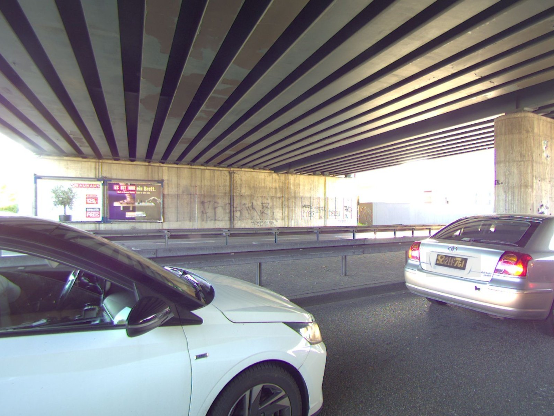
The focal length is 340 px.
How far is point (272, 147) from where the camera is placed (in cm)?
2086

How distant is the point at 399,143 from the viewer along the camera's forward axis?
20.2 meters

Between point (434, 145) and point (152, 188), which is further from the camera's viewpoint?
point (152, 188)

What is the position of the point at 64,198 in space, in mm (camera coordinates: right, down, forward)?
(-13536, -594, 21480)

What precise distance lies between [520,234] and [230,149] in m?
18.7

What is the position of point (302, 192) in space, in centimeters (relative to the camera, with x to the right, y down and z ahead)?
(235, -134, 3128)

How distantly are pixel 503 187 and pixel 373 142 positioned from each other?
8.85 metres

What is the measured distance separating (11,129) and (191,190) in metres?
11.4

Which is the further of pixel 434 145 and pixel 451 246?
pixel 434 145

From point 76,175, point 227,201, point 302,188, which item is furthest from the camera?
point 302,188

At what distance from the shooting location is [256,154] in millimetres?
23914

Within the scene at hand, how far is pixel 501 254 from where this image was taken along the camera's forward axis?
163 inches

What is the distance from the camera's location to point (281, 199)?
30.2 meters

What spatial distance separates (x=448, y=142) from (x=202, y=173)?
17.0 metres

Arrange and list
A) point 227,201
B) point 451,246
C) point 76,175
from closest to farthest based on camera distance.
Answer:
1. point 451,246
2. point 76,175
3. point 227,201

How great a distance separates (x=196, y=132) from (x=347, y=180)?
1817cm

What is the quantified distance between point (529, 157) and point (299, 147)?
12.0 meters

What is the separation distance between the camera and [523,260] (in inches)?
155

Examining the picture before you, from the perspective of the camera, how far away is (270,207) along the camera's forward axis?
29.5m

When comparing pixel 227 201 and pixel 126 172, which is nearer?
pixel 126 172

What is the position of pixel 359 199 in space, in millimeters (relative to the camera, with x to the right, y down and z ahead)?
(9274, -932, 38353)

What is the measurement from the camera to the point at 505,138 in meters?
12.5

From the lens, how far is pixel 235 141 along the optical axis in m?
19.3
